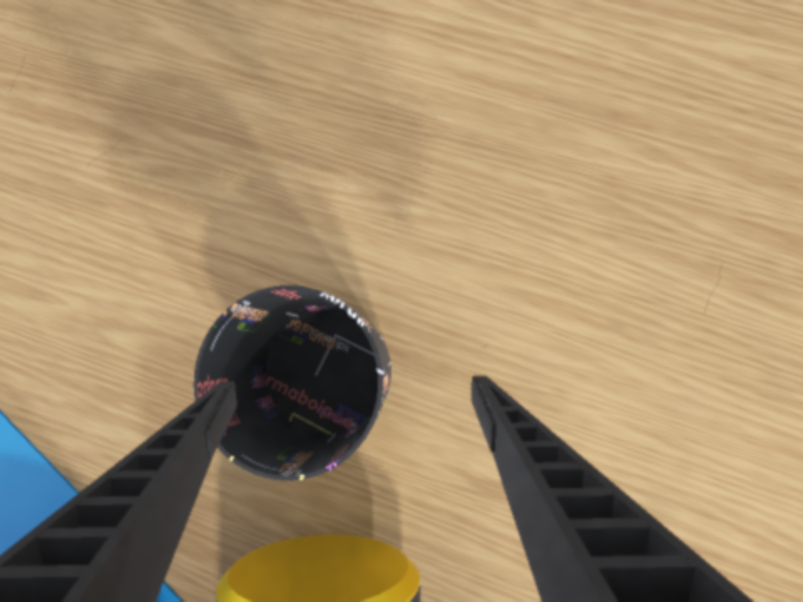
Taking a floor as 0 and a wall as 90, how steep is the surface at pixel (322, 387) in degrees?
0°.
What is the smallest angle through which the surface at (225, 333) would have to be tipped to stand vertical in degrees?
1°.
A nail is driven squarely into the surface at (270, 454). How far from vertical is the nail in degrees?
89°.
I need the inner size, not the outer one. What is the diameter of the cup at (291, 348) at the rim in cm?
6 cm.
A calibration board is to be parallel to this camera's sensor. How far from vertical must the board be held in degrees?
85°.
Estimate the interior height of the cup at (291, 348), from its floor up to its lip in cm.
7 cm.
